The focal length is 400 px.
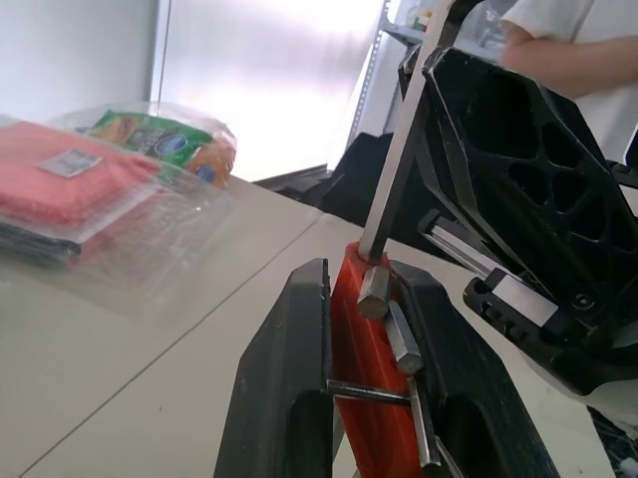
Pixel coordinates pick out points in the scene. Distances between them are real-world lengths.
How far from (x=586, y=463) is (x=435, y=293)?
0.398m

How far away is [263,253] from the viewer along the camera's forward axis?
51.6cm

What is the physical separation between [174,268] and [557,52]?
679mm

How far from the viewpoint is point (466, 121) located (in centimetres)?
6.9

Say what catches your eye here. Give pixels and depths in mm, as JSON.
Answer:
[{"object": "hex key holder", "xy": [364, 394], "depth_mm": 62}]

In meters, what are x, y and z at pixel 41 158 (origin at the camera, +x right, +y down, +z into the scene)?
(-0.288, -0.085, 0.405)

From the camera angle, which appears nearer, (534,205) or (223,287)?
(534,205)

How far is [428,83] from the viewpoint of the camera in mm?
69

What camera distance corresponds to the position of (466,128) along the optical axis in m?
0.069

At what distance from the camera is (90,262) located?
0.361m

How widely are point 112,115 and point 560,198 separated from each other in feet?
2.437

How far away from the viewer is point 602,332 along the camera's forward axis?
81 millimetres

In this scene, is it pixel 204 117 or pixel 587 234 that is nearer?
pixel 587 234

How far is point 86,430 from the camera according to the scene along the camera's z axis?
0.248 m

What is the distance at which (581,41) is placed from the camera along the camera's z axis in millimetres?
650

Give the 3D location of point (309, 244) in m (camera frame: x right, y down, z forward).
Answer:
(-0.013, 0.006, 0.582)

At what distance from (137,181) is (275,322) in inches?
17.04
